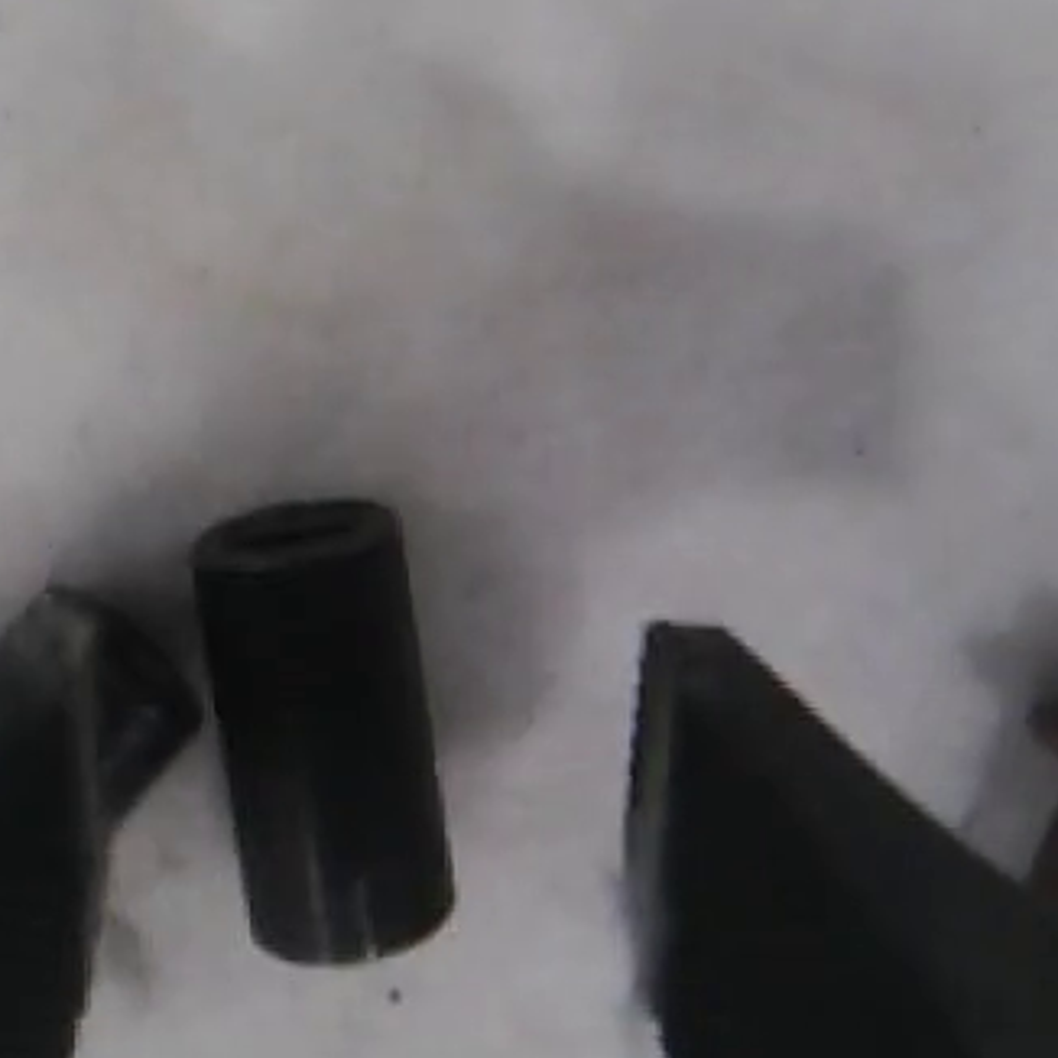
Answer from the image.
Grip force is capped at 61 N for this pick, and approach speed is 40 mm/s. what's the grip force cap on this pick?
61 N
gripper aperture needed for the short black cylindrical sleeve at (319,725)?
I'd put it at 18 millimetres.
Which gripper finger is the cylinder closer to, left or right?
the left one
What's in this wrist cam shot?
A black cylinder sits between two dark gripper fingers over a pale, blurry, plain surface.
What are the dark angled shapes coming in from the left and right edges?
the gripper's fingers
